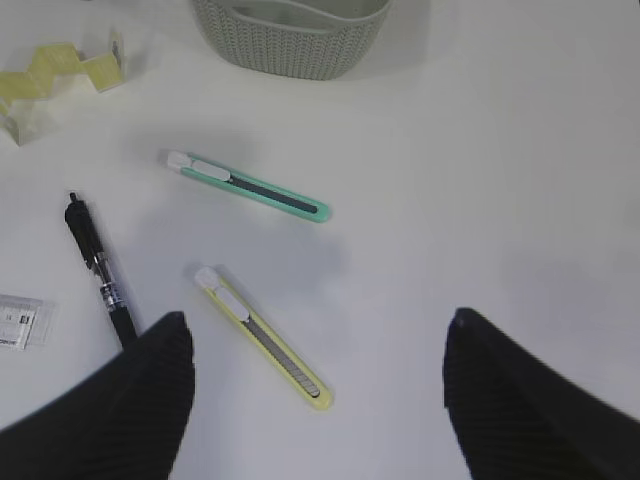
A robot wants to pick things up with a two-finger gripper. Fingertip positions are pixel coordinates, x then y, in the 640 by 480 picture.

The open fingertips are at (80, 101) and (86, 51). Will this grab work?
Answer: No

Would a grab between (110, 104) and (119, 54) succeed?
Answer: Yes

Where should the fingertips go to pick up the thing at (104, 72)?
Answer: [[74, 101], [140, 59]]

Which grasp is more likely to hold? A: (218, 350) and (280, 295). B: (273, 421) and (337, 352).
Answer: A

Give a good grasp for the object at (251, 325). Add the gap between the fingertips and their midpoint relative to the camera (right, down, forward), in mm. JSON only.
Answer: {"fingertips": [[242, 356], [283, 317]], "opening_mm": 38, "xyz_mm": [-41, 81, 344]}

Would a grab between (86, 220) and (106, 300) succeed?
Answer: No

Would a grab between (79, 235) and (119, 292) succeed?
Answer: No

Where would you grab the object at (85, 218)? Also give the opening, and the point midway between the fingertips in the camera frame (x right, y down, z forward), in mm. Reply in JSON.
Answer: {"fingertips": [[62, 279], [134, 247]], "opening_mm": 51, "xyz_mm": [-157, 30, 347]}

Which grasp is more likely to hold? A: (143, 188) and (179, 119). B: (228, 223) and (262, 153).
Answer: B

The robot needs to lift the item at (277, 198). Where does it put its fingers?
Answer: [[240, 210], [258, 167]]

